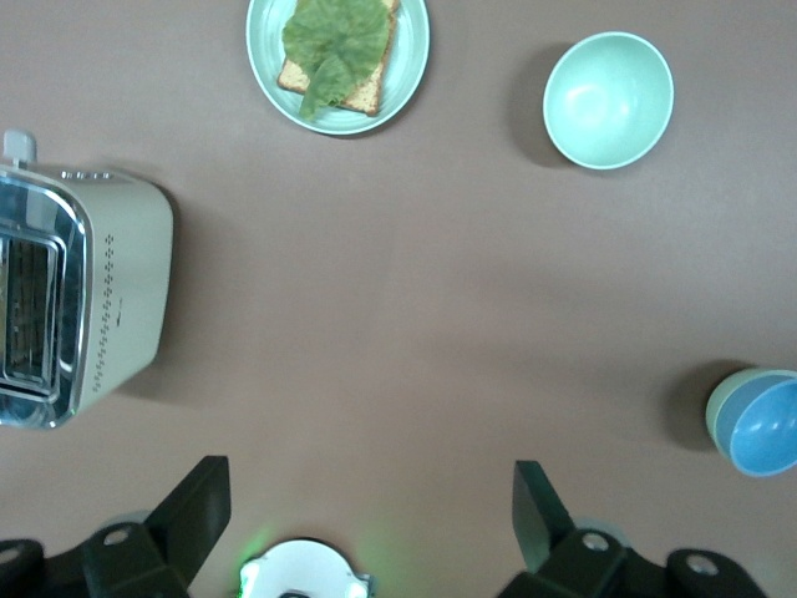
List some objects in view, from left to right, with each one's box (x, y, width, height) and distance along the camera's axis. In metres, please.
1. white toaster: [0, 131, 173, 298]; 0.432 m
2. mint green plate: [247, 0, 184, 136]; 0.528 m
3. bread slice: [278, 0, 122, 116]; 0.534 m
4. green lettuce leaf: [283, 0, 106, 120]; 0.515 m
5. mint green bowl: [543, 31, 132, 138]; 0.540 m
6. light green cup: [705, 368, 92, 92]; 0.587 m

